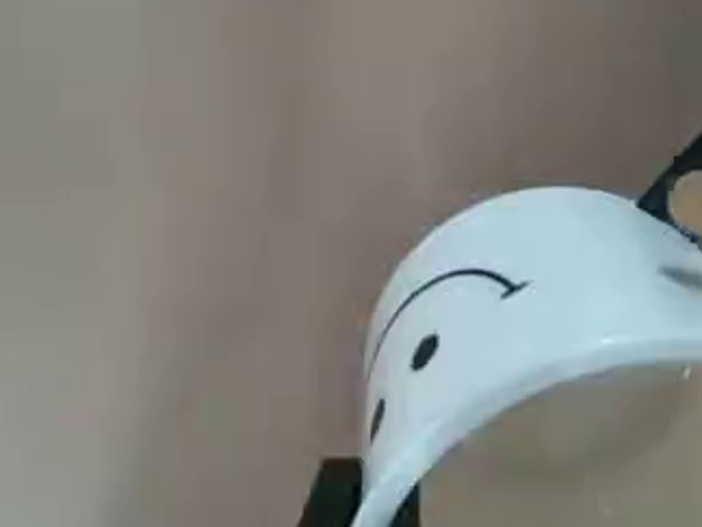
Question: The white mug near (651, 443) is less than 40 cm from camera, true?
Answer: Yes.

